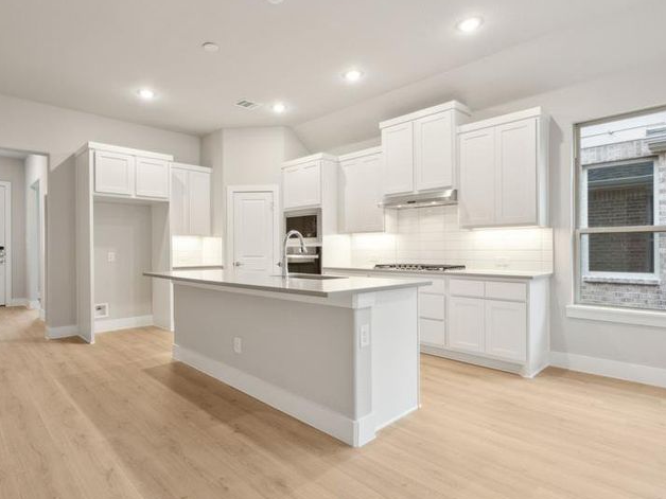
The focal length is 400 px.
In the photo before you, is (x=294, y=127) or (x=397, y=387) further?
(x=294, y=127)

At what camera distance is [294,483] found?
6.35 feet

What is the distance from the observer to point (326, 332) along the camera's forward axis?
8.30 ft

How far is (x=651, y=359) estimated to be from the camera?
3.76 m

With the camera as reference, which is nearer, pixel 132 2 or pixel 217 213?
pixel 132 2

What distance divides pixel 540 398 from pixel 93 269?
5222 mm

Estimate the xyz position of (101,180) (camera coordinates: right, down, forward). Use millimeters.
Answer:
(-2923, -868, 4730)

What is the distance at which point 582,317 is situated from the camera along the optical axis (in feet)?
13.4

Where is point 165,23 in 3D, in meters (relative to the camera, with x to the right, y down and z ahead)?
(-1.42, -1.91, 3.25)

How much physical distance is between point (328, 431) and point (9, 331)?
5318 millimetres

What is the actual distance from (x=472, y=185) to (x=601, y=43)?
1.51 metres

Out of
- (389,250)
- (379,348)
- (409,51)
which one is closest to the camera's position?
(379,348)

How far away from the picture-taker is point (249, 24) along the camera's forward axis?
336cm

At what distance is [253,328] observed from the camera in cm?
305

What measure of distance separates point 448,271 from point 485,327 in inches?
25.0

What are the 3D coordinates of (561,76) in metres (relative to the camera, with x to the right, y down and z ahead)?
(2.13, -1.64, 4.13)

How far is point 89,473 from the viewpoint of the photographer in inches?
75.5

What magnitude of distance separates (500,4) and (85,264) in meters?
5.08

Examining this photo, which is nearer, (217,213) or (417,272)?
(417,272)

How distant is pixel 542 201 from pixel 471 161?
2.55 feet

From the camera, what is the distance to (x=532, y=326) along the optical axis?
12.7 feet

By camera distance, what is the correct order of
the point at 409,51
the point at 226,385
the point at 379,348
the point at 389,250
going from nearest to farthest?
1. the point at 379,348
2. the point at 226,385
3. the point at 409,51
4. the point at 389,250

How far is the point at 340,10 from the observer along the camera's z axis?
3.23 m
